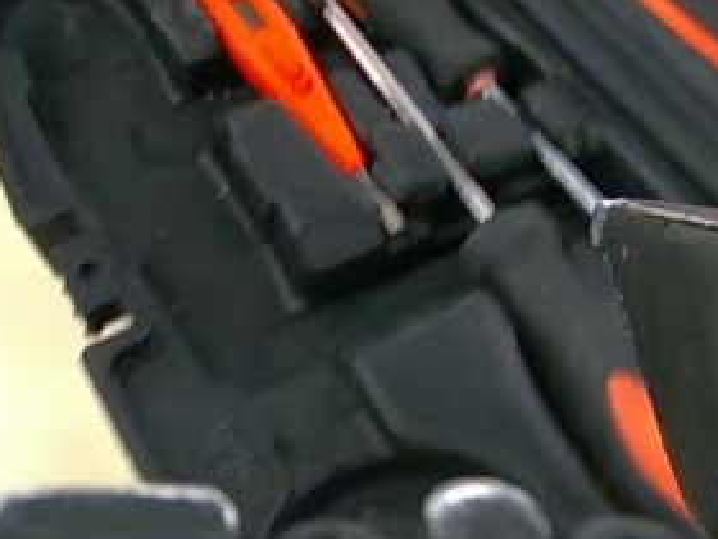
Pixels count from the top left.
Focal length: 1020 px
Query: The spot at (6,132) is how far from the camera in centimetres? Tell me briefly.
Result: 24.1 centimetres from the camera.
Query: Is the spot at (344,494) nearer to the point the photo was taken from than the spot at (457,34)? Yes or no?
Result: yes
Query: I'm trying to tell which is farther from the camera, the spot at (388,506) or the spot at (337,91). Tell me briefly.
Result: That's the spot at (337,91).
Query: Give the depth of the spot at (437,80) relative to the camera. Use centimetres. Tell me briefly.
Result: Approximately 26.2 centimetres.
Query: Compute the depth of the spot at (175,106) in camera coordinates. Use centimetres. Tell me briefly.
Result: That's 27.2 centimetres.
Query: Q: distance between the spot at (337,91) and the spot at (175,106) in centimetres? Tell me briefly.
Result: About 4.5 centimetres apart.
